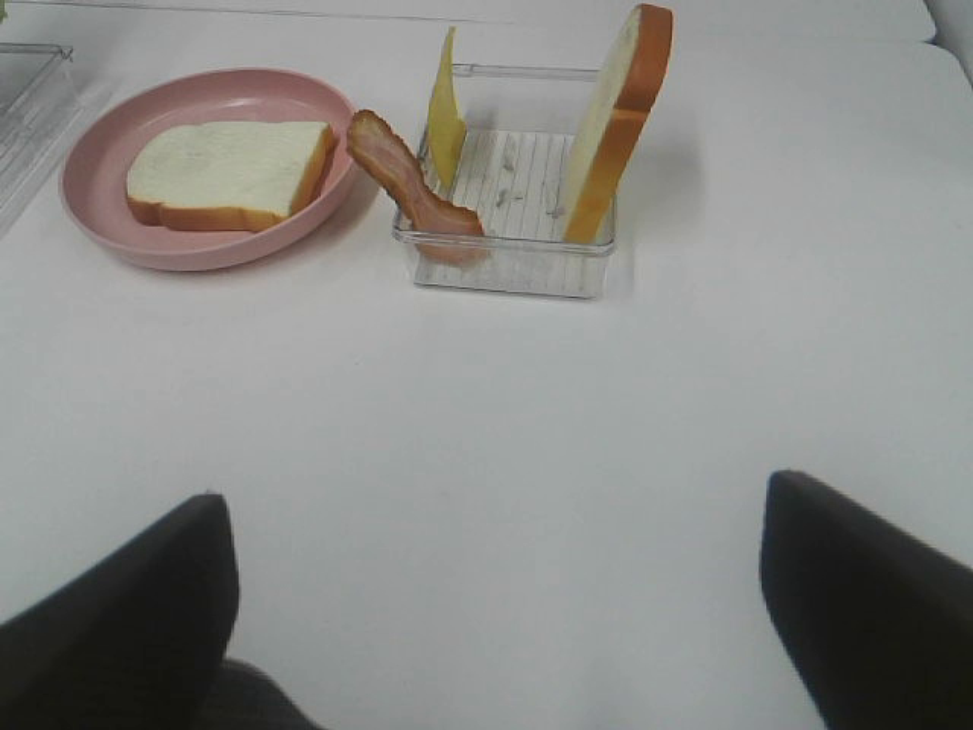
find the forward offset of the bacon strip from the fingertips along the gripper's axis
(A) 35 cm (B) 24 cm
=> (A)
Check: the bacon strip lies to the left of the end effector?
(A) Yes (B) No
=> (A)
on the wrist cam picture how far up or down is the bacon strip from where the fingers aim
Use cm. Roughly is fine.
=> up by 2 cm
